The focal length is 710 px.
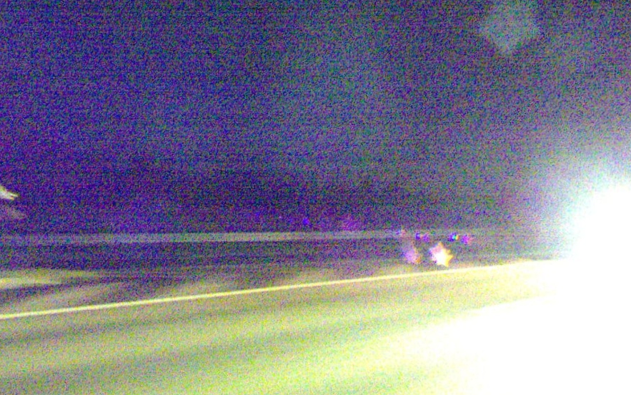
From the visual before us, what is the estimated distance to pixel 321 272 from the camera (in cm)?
1693

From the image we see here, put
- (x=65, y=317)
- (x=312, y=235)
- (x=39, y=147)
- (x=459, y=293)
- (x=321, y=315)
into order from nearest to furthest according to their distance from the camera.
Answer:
(x=65, y=317) < (x=321, y=315) < (x=459, y=293) < (x=39, y=147) < (x=312, y=235)

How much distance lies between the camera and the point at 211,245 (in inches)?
1071

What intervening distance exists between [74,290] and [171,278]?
8.77ft

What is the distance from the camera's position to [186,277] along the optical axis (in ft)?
49.6

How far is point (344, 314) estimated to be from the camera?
10239 mm

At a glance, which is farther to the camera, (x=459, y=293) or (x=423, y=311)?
(x=459, y=293)

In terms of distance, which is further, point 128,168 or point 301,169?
point 301,169

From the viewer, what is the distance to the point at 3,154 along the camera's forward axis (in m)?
24.5

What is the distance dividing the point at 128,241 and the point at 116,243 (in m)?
0.43

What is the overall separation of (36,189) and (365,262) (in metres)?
12.4

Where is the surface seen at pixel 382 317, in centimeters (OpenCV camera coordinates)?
(88, 157, 996)

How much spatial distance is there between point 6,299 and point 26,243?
37.3 feet

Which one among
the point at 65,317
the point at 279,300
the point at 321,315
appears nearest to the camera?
the point at 65,317

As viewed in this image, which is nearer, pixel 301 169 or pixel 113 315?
pixel 113 315

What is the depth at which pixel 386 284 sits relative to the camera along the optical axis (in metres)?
14.5

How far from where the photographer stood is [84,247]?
2411 cm

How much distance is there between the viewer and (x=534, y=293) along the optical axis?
527 inches

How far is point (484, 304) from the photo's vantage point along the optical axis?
11830 mm

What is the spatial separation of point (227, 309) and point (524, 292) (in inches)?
225

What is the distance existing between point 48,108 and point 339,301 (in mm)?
17619

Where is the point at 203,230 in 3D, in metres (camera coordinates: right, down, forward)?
(-4.45, 1.25, 27.75)

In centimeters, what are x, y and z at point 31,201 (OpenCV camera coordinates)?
(-1035, 13, 2461)
